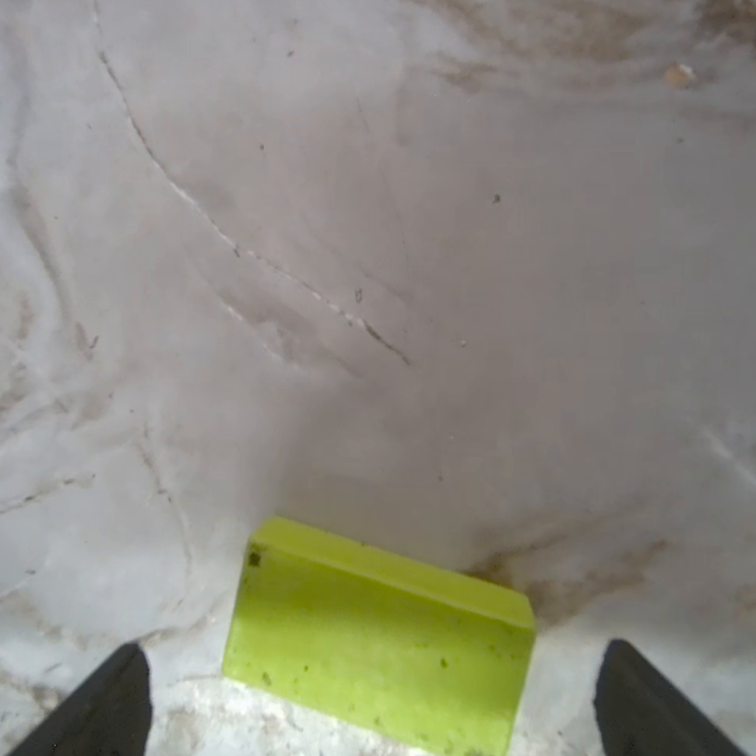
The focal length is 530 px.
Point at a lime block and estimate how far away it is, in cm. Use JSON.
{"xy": [375, 661], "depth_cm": 10.6}
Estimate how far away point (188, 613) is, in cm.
12.8
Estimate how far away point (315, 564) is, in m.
0.108
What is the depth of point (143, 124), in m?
0.124
